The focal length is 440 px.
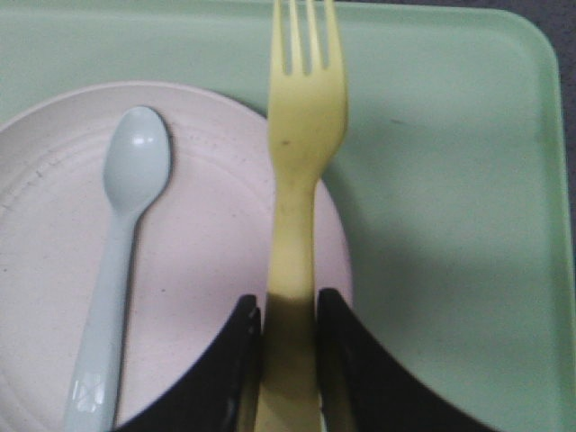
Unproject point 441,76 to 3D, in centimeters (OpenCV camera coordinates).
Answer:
(8.6, -7.2, 24.7)

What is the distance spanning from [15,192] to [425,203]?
0.21 meters

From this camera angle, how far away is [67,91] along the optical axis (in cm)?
23.5

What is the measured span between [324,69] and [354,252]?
0.386 feet

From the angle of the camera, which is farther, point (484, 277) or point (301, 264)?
point (484, 277)

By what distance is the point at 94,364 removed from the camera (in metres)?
0.20

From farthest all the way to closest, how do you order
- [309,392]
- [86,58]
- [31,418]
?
[86,58], [31,418], [309,392]

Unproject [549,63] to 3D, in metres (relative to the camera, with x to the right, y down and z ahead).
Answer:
(0.142, -0.077, 0.241)

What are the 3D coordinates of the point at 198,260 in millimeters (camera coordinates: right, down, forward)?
(-43, 27, 219)

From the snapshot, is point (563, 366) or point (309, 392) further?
point (563, 366)

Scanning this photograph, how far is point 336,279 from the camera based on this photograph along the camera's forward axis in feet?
0.66

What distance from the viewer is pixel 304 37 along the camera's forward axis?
13.6 centimetres

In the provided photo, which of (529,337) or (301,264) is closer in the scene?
(301,264)

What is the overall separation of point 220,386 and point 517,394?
0.19m

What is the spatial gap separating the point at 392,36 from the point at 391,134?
5.8cm

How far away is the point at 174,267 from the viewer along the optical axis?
21.7cm

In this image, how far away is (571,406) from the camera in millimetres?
206

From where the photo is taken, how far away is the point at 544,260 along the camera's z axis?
0.740 feet

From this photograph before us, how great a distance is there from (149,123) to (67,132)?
42mm

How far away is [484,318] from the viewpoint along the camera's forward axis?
22.0 centimetres

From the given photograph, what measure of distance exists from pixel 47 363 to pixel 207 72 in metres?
0.16

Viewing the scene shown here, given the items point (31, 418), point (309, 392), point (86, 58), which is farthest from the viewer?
point (86, 58)

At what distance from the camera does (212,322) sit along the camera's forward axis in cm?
21.4
